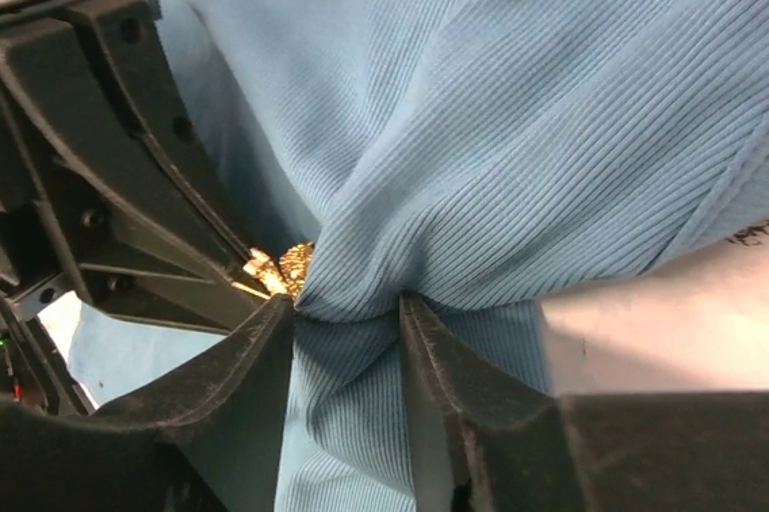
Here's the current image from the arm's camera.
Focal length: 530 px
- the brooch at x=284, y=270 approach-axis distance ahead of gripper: 0.02 m.
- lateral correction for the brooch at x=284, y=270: Left: 0.02 m.
